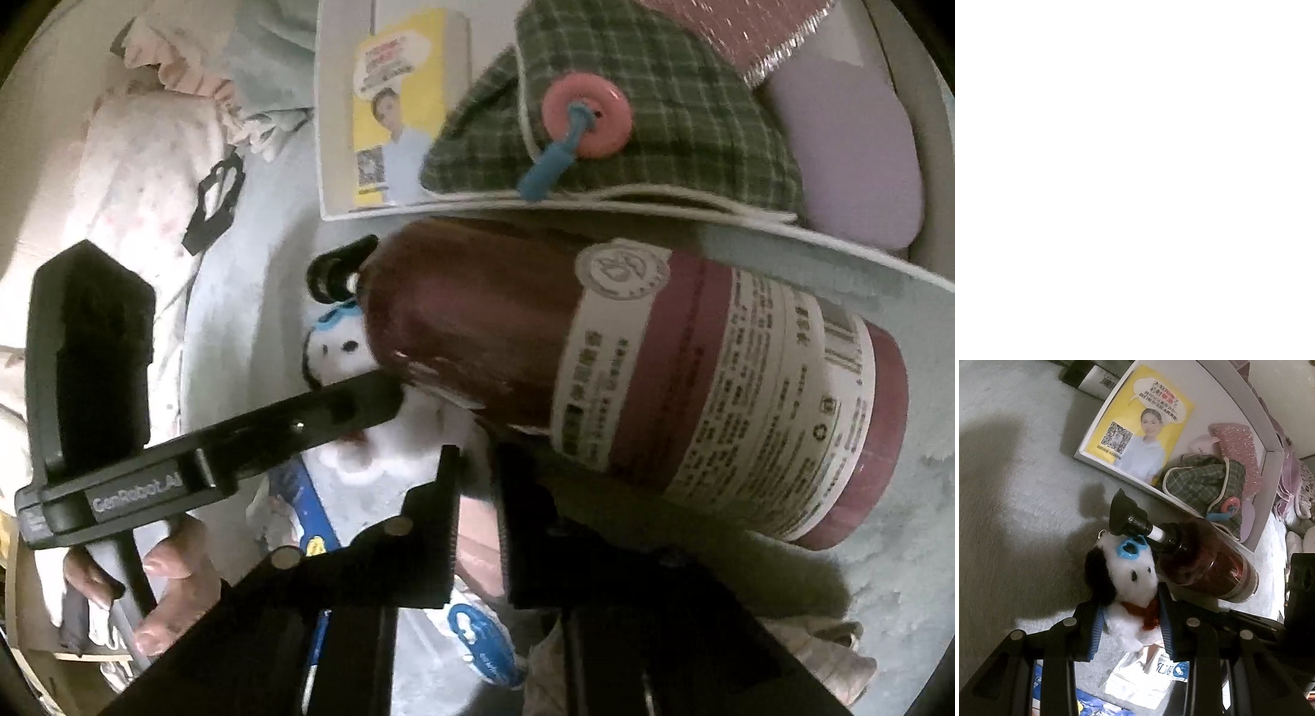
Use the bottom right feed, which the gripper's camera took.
- Between the spot at column 1066, row 489 and the brown bottle at column 1203, row 560, what's the distance? Reply in plain English.
- I'd say 10.6 cm.
- what is distance of the brown bottle at column 1203, row 560 to the camera
Reply in plain English.
- Its depth is about 11.8 cm.
- Tell me the distance from the viewpoint to the spot at column 1195, row 535. Reply in plain English.
- It's 12.4 cm away.
- Is the spot at column 1006, row 617 nearer to the camera than the spot at column 1034, row 418, or the other way round? Reply in plain English.
- The spot at column 1006, row 617, by the look of it.
